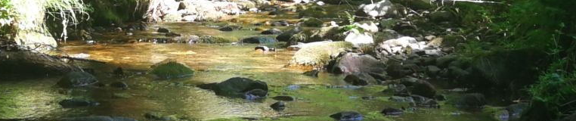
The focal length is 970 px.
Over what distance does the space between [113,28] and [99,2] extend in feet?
1.42

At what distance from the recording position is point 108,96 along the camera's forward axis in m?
7.73

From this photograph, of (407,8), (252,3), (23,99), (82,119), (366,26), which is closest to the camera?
(82,119)

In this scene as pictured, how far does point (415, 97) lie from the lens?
780cm

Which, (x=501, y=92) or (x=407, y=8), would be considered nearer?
(x=501, y=92)

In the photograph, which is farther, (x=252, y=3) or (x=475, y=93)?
(x=252, y=3)

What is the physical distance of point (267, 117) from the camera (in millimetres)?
6823

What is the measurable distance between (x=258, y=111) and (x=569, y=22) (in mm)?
2403

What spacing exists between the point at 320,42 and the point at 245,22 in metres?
4.45

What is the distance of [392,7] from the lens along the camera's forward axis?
1588 cm

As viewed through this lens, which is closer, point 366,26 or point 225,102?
point 225,102

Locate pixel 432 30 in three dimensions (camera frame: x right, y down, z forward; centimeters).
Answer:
(178, -37, 1269)

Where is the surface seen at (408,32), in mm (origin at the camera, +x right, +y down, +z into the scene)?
(1496, -345, 12726)

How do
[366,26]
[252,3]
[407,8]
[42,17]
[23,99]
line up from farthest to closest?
[252,3] → [407,8] → [366,26] → [42,17] → [23,99]

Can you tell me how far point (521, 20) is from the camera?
323 inches

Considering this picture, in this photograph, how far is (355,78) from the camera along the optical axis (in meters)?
8.99

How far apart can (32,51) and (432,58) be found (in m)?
3.96

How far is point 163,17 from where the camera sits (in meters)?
16.0

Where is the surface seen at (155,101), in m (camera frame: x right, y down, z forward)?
(-1.03, 0.32, 7.53)

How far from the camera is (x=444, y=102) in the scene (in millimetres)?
7707

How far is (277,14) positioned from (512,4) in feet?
28.7

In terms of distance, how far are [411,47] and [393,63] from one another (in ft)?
5.63

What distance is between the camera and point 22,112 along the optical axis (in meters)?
6.80
